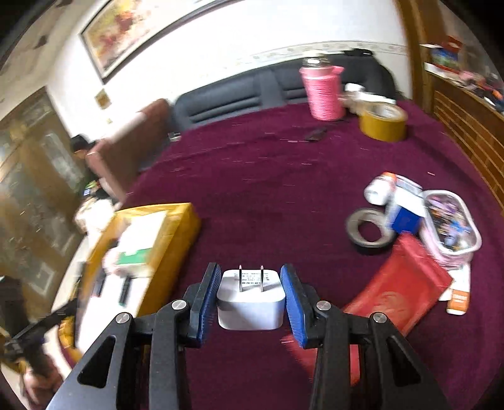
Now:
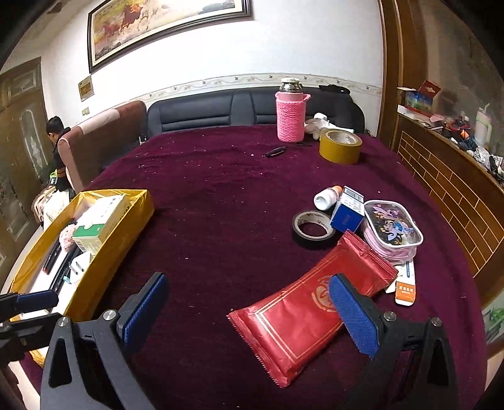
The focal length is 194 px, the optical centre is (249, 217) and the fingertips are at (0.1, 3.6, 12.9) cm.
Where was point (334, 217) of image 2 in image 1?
[394, 221]
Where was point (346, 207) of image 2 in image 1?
[407, 210]
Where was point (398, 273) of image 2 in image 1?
[453, 279]
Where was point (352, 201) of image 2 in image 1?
[410, 198]
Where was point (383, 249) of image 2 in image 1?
[441, 255]
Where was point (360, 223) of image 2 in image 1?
[418, 222]
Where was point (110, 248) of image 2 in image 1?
[159, 272]
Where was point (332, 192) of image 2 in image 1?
[387, 185]
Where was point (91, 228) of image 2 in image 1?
[137, 254]
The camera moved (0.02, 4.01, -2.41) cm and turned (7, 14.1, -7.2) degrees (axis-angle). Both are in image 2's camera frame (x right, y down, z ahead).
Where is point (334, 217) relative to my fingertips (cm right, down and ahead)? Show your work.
Same point in image 1: (394, 221)
Lens distortion: large, but it has little effect on this depth
Corrected for the turn = (394, 221) rotated by (-7, -14.1, 7.2) degrees = (329, 256)
Shift in y = 256 − 217 = 39 px
Pixels from centre = 256 − 217 = 39 px
Depth = (focal length × move down − pixels from centre × move ahead) ÷ shift = (194 × 4.01 − 39 × (-2.41)) ÷ 39 = (777.94 − (-93.99)) ÷ 39 = 871.93 ÷ 39 = 22.4 cm
Right of the camera ≈ 10.6 cm
Down from the camera ≈ 0.0 cm
Offset = (right, down, depth) − fingertips = (10.6, 0.0, 22.4) − (0.1, 3.6, 12.9) = (10.5, -3.6, 9.5) cm
Between the fingers? no
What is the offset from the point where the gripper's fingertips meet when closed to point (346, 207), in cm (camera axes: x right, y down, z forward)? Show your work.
Same point in image 1: (407, 210)
Lens distortion: large, but it has little effect on this depth
Corrected for the turn = (407, 210) rotated by (-7, -14.1, 7.2) degrees = (339, 248)
Shift in y = 248 − 207 = 41 px
Pixels from centre = 248 − 217 = 31 px
Depth = (focal length × move down − pixels from centre × move ahead) ÷ shift = (194 × 4.01 − 31 × (-2.41)) ÷ 41 = (777.94 − (-74.71)) ÷ 41 = 852.65 ÷ 41 = 20.8 cm
Right of the camera ≈ 11.5 cm
Down from the camera ≈ -1.2 cm
Offset = (right, down, depth) − fingertips = (11.5, -1.2, 20.8) − (0.1, 3.6, 12.9) = (11.4, -4.8, 7.9) cm
Between the fingers? no
